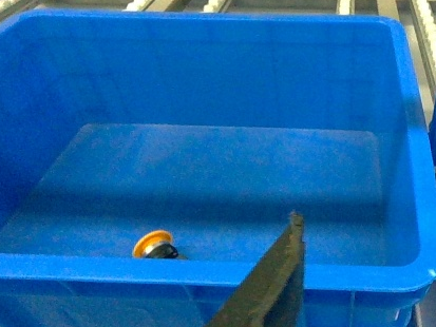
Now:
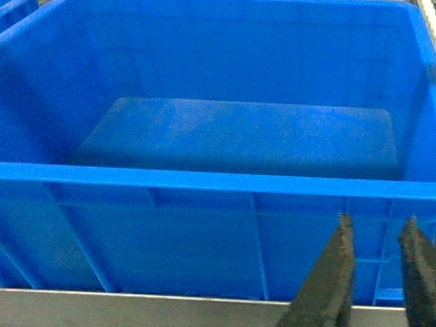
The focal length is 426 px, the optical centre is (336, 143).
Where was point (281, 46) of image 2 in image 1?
[254, 68]
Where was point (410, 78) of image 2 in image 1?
[392, 106]
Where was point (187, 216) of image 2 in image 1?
[118, 302]
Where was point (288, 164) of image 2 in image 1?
[263, 198]
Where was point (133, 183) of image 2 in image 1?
[43, 276]
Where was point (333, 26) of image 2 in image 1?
[309, 46]
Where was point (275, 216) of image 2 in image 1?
[218, 302]
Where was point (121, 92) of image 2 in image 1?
[87, 118]
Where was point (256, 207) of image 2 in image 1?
[193, 296]
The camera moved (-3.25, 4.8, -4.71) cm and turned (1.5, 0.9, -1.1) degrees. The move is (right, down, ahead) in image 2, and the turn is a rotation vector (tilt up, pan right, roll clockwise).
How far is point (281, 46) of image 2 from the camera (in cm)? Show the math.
Same point in image 1: (254, 68)
Lens distortion: small
Corrected for the turn = (254, 68) rotated by (-1.5, -0.9, 1.1) degrees = (249, 78)
Parallax in x = 249 - 281 = -32 px
Pixels from centre = 249 - 336 = -87 px
Depth = (focal length × move right - pixels from centre × move ahead) / parallax = (426 × (-3.25) - (-87) × (-4.71)) / (-32) = (-1384.5 - 409.77) / (-32) = -1794.27 / (-32) = 56.1 cm
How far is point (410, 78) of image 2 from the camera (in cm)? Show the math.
Same point in image 1: (392, 106)
Lens distortion: small
Corrected for the turn = (392, 106) rotated by (-1.5, -0.9, 1.1) degrees = (386, 118)
Parallax in y = 118 - 78 = 40 px
Pixels from centre = 118 - 143 = -25 px
Depth = (focal length × move down - pixels from centre × move ahead) / parallax = (426 × 4.8 - (-25) × (-4.71)) / 40 = (2044.8 - 117.75) / 40 = 1927.05 / 40 = 48.2 cm
